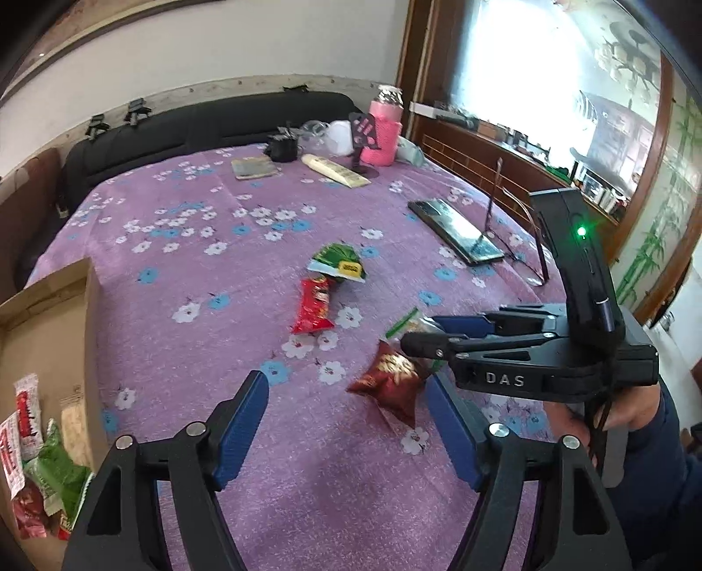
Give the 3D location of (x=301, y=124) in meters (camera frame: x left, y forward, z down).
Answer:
(0.254, 1.253, -1.001)

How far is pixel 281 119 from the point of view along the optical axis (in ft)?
3.934

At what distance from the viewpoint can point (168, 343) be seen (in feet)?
0.617

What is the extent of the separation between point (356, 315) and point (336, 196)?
9.44 inches

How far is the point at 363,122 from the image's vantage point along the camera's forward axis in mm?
439

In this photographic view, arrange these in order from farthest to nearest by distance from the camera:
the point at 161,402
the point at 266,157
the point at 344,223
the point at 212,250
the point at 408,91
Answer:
the point at 408,91, the point at 266,157, the point at 344,223, the point at 212,250, the point at 161,402

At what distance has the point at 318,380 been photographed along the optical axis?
0.189 metres

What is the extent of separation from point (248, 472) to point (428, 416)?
129 mm

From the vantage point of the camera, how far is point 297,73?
1.192 meters

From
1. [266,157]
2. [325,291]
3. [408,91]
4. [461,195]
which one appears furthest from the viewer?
[408,91]

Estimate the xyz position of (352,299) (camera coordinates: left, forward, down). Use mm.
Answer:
(-5, 250, -4)

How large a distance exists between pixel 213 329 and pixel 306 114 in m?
1.506

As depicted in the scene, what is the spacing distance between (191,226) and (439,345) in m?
0.325

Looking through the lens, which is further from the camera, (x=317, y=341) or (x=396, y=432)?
(x=317, y=341)

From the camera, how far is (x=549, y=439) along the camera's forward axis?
159mm

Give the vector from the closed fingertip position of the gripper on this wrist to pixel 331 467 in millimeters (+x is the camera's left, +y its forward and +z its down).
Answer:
(10, 14, 67)

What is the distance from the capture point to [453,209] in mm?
414

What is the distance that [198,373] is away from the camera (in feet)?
0.581

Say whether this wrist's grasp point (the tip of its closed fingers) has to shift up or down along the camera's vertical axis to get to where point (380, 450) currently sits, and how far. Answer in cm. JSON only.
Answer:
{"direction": "down", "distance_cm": 6.1}

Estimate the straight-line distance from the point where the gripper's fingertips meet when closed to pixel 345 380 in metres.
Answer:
0.065

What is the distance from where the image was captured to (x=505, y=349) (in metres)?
0.134

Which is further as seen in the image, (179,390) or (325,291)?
(325,291)

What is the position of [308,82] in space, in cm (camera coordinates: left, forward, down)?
(24.0, 126.0, -138.1)

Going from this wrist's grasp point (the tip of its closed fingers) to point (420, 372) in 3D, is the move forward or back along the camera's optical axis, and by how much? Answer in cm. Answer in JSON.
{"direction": "forward", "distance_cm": 4.3}

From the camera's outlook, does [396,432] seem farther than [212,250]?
No

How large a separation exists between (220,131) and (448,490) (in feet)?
5.134
